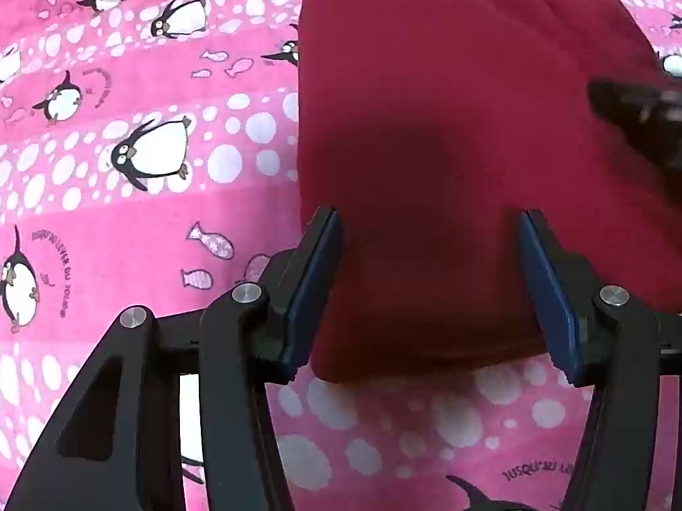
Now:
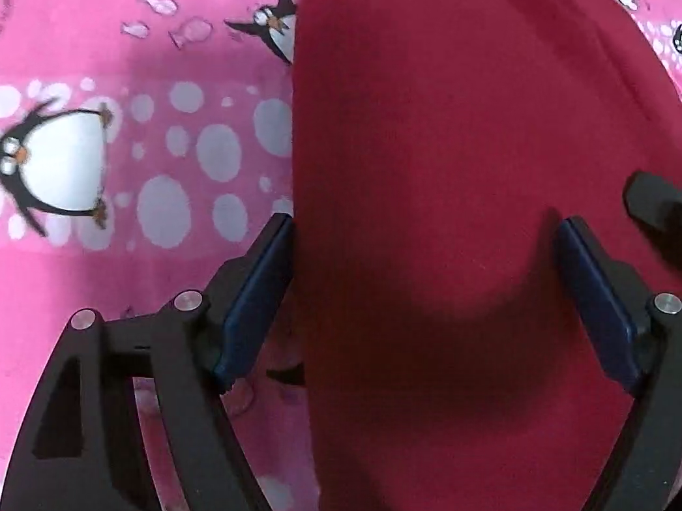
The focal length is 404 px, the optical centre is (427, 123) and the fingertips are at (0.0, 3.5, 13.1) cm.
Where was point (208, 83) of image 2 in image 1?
[253, 92]
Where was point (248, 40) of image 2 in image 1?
[279, 63]
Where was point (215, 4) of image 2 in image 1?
[254, 48]
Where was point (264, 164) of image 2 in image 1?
[291, 129]
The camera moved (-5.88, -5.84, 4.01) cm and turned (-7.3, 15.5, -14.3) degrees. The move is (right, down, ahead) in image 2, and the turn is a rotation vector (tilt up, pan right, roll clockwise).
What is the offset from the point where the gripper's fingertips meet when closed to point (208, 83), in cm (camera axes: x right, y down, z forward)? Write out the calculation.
In image 1: (253, 92)
Lens distortion: large, but it mostly cancels out here
With the camera's turn undone = (253, 92) rotated by (7.3, -15.5, 14.3) degrees = (120, -37)
Parallax in y = -37 - 83 = -120 px
Pixels from centre = -37 - 123 = -160 px
Depth = (focal length × move down - pixels from centre × move ahead) / parallax = (404 × (-5.84) - (-160) × 4.01) / (-120) = (-2359.36 - (-641.6)) / (-120) = -1717.76 / (-120) = 14.3 cm
Right of the camera ≈ -8.7 cm
Down from the camera ≈ -1.6 cm
Offset = (right, down, depth) - fingertips = (-8.7, -1.6, 14.3) - (0.0, 3.5, 13.1) = (-8.7, -5.1, 1.2) cm
Between the fingers? no
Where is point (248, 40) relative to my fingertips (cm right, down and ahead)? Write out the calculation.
In image 1: (279, 63)
Lens distortion: large, but it mostly cancels out here
With the camera's turn undone = (279, 63) rotated by (7.3, -15.5, 14.3) degrees = (162, -61)
Parallax in y = -61 - 40 = -101 px
Pixels from centre = -61 - 123 = -184 px
Depth = (focal length × move down - pixels from centre × move ahead) / parallax = (404 × (-5.84) - (-184) × 4.01) / (-101) = (-2359.36 - (-737.84)) / (-101) = -1621.52 / (-101) = 16.1 cm
Right of the camera ≈ -7.7 cm
Down from the camera ≈ -3.6 cm
Offset = (right, down, depth) - fingertips = (-7.7, -3.6, 16.1) - (0.0, 3.5, 13.1) = (-7.7, -7.1, 3.0) cm
Between the fingers? no
